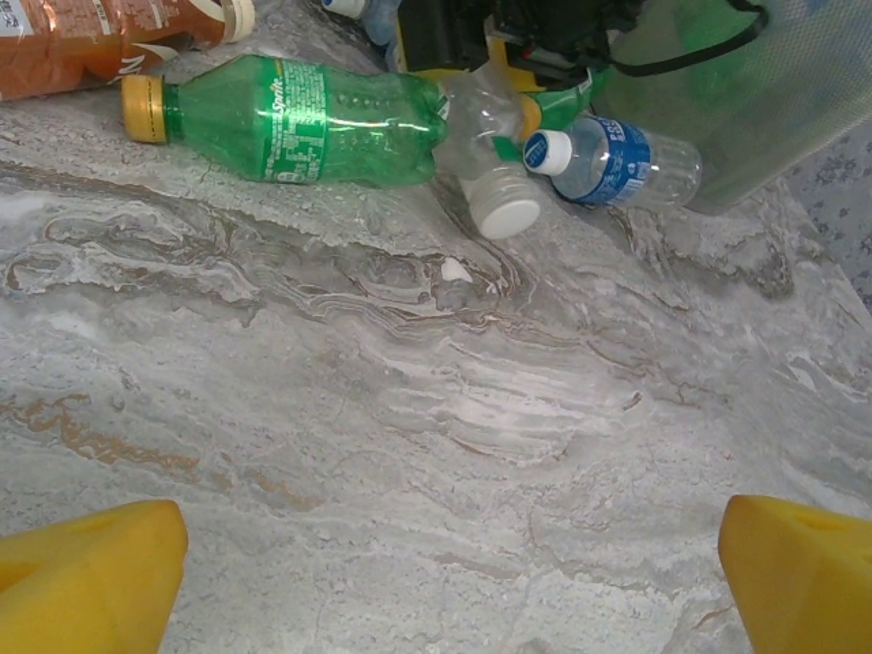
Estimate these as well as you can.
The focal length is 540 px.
Assuming the brown bottle at x=59, y=44 and the blue-labelled bottle at x=601, y=162 were identical in real size, which would cover more pixels, the brown bottle at x=59, y=44 or the blue-labelled bottle at x=601, y=162?
[A] the brown bottle
[B] the blue-labelled bottle
A
Along the camera's left-right direction, which way would the green bottle at x=270, y=119 have to move to get closer to the brown bottle at x=59, y=44: right or left?
[A] right
[B] left
B
Assuming identical actual sizes, which would cover more pixels: the blue-labelled bottle at x=601, y=162 or the green bottle at x=270, y=119?
[A] the blue-labelled bottle
[B] the green bottle
B
Would the blue-labelled bottle at x=601, y=162 get closer to the centre if the camera's view shifted left?
[A] yes
[B] no
B
Would the green bottle at x=270, y=119 have to shift left in the image to move horizontally toward the brown bottle at x=59, y=44?
[A] yes
[B] no
A
